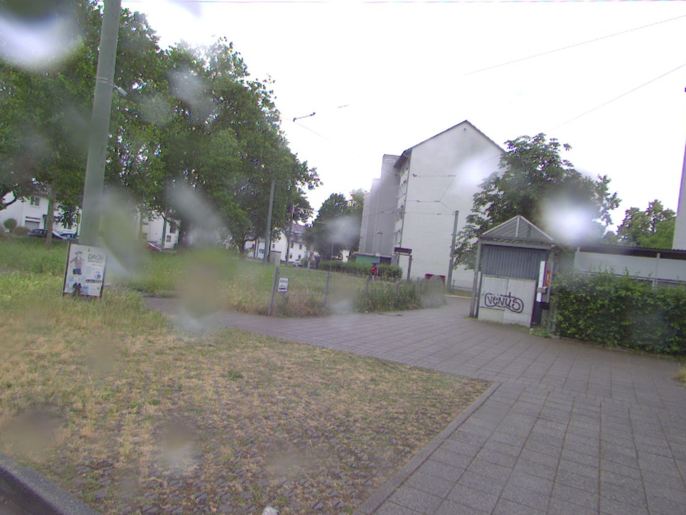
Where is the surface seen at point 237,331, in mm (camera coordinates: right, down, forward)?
(-1886, 1256, 8856)

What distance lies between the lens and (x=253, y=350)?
7491 millimetres

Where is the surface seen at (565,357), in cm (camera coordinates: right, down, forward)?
(427, 186, 1009)

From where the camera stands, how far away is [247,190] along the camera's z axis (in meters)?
46.4

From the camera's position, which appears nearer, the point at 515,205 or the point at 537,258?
the point at 537,258

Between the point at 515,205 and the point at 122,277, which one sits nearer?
the point at 122,277

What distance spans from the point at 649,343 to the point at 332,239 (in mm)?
64886

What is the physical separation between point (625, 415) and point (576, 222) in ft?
106

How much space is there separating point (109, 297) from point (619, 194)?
7202 cm

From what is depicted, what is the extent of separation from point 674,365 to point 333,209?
2581 inches

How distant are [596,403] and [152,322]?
6746mm

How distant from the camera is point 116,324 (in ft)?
25.7

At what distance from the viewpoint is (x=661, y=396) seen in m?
7.47

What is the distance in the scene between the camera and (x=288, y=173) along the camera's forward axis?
42.6 meters

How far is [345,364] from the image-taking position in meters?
7.32

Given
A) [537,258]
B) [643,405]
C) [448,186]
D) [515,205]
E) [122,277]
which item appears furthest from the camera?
[448,186]

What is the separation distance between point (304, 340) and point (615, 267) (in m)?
8.88

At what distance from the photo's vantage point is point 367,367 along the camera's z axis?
23.6ft

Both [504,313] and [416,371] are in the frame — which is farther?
[504,313]

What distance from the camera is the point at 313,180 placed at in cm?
4852

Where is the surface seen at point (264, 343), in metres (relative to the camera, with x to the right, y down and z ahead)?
(-1.28, 1.34, 8.16)

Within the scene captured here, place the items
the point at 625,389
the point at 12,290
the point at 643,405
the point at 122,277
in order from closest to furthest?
the point at 643,405 → the point at 625,389 → the point at 12,290 → the point at 122,277

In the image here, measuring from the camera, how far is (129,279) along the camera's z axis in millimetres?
14901
